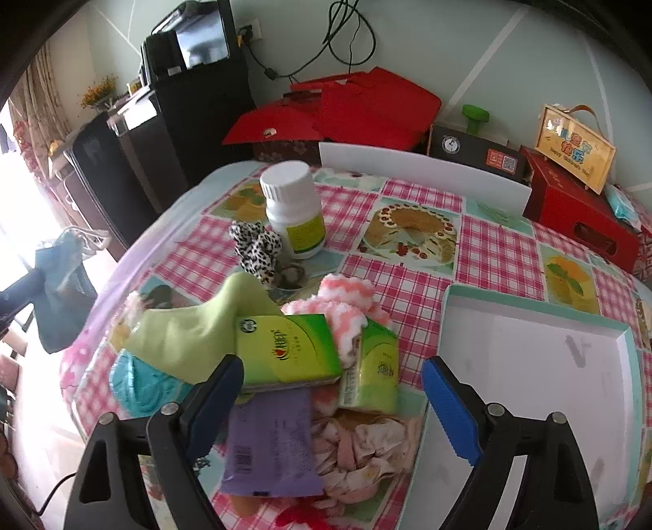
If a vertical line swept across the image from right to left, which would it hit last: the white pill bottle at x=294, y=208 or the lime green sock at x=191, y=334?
the lime green sock
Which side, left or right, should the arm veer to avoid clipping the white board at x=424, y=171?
left
